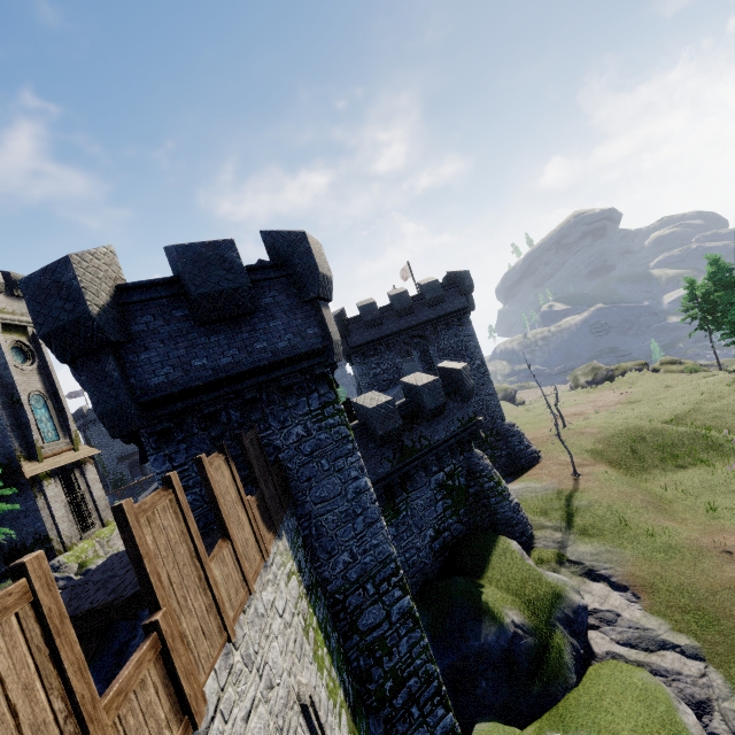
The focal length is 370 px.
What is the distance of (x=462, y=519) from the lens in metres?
19.0

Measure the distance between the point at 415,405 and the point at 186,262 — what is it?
489 inches

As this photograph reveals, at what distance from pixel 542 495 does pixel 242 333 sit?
20923mm

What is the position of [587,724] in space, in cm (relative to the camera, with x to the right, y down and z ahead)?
(620, 1005, 1036)

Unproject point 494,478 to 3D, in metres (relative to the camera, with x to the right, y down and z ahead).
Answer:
(6.78, 5.92, 19.62)

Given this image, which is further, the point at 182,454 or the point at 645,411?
the point at 645,411

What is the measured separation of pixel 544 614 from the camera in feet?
45.4

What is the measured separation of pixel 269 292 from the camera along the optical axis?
9.63m

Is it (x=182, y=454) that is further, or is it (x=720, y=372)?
(x=720, y=372)

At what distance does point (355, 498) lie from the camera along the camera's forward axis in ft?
34.2

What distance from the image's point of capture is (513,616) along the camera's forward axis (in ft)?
46.3

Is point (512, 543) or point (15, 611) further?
point (512, 543)

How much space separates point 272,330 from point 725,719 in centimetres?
1674

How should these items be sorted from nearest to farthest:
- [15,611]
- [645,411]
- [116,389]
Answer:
[15,611] → [116,389] → [645,411]

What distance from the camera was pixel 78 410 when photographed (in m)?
70.6

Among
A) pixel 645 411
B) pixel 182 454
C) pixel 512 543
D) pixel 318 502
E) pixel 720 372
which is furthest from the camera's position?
pixel 720 372

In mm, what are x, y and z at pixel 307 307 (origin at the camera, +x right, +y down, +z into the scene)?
(-1662, -1662, 10133)

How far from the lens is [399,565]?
1082 centimetres

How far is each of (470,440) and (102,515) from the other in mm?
28639

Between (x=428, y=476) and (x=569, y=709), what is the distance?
29.9 feet

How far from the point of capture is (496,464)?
27938 millimetres

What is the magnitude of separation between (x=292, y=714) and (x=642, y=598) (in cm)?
1516

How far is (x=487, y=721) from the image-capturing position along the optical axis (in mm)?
12156
